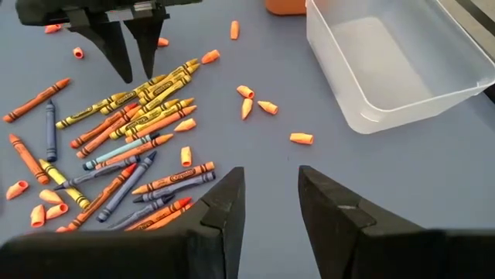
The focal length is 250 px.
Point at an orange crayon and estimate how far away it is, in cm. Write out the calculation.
Position in the image: (202, 169)
Endpoints: (132, 193), (213, 165)
Apparent size = sqrt((213 - 132)^2 + (193 - 165)^2) = 86 px
True size: about 9.1 cm
Depth = focal length * true size / apparent size = 250 * 9.1 / 86 = 26.5 cm
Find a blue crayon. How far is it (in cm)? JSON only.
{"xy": [147, 163], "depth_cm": 28.1}
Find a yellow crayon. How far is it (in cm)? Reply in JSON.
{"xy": [78, 197], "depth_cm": 26.8}
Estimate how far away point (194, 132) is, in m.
0.298
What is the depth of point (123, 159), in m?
0.286
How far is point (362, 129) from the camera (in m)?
0.268
